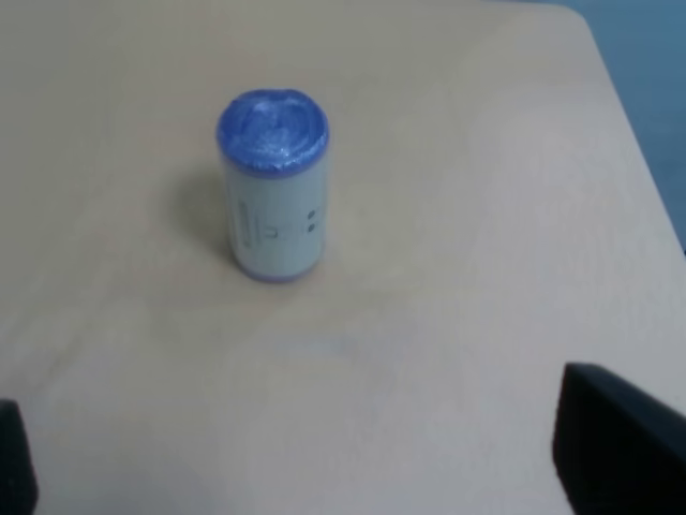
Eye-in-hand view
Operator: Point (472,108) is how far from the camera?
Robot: The camera is 21 inches from point (472,108).
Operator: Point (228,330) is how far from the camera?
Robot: The camera is 16 inches from point (228,330).
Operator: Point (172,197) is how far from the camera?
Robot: The camera is 18 inches from point (172,197).
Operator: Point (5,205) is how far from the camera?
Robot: The camera is 18 inches from point (5,205).
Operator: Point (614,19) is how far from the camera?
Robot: The camera is 28 inches from point (614,19).
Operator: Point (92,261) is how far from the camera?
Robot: The camera is 17 inches from point (92,261).
